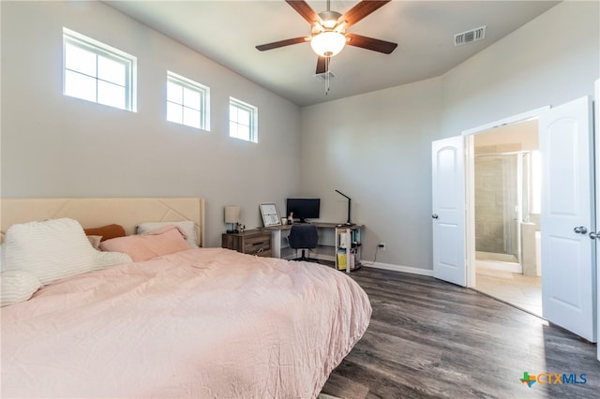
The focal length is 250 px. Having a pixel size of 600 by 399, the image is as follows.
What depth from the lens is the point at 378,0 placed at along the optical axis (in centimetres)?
180

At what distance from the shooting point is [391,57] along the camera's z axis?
3.51m

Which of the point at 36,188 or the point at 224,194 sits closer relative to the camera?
the point at 36,188

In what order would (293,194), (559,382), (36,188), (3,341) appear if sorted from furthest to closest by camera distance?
(293,194)
(36,188)
(559,382)
(3,341)

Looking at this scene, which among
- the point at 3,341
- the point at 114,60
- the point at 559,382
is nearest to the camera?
the point at 3,341

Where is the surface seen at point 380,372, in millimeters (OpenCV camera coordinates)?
(587, 1266, 1826)

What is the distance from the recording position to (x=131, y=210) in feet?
8.77

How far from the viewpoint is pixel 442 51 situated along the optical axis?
340cm

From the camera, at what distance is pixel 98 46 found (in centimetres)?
257

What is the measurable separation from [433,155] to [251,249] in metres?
3.24

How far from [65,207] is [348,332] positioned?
2625 mm

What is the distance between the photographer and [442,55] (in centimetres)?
350

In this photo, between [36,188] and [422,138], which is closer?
[36,188]

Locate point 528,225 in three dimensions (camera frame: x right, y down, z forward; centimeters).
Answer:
(393, 44, 429)

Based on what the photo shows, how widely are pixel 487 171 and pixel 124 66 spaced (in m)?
6.34

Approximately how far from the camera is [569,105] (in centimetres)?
236

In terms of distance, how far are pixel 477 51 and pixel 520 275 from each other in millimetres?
3595

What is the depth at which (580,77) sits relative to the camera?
92.0 inches

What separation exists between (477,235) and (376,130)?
303 centimetres

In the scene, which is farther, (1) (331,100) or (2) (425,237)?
(1) (331,100)

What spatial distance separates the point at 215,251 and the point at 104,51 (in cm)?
242

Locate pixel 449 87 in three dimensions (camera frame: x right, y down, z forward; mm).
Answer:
(2373, -1778, 3959)

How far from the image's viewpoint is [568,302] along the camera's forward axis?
7.78ft
